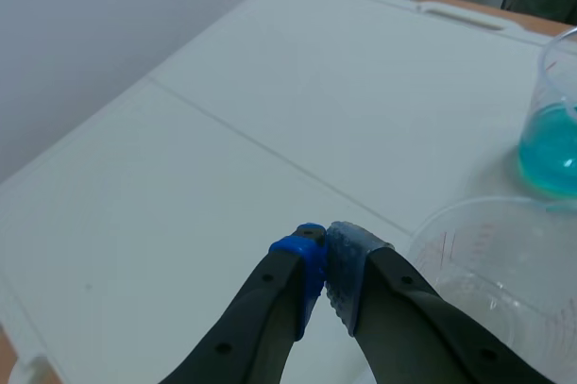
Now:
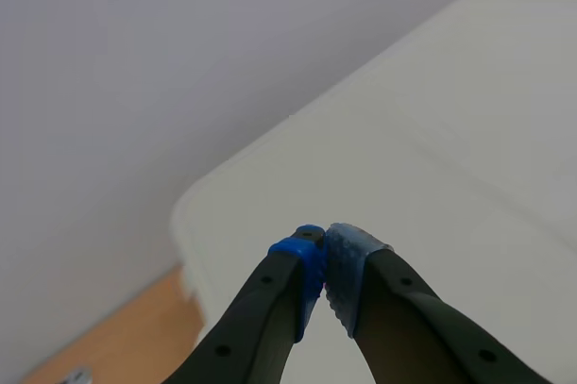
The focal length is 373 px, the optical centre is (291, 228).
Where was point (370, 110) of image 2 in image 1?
[176, 107]
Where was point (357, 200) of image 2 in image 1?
[169, 203]
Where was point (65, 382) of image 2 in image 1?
out of view
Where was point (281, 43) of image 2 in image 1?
[70, 34]
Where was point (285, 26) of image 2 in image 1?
[71, 15]
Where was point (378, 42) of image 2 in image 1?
[186, 35]
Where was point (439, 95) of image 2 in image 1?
[241, 88]
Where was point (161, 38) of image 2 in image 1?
out of view
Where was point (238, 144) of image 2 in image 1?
[38, 153]
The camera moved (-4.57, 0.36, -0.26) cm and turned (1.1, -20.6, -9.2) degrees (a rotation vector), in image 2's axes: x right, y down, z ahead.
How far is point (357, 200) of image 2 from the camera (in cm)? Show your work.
In image 1: (169, 203)
Lens distortion: small
With the camera's turn undone = (169, 203) rotated by (-1.1, 20.6, 9.2) degrees = (311, 203)
Parallax in x = 311 − 357 = -46 px
Pixels from centre = 311 − 291 = 20 px
Depth = (focal length × move right − pixels from centre × move ahead) / parallax = (373 × (-4.57) − 20 × (-0.26)) / (-46) = (-1704.61 − (-5.2)) / (-46) = -1699.41 / (-46) = 36.9 cm
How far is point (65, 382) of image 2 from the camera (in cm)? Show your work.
In image 1: out of view, so can't triangulate
Estimated depth ≈ 65.9 cm
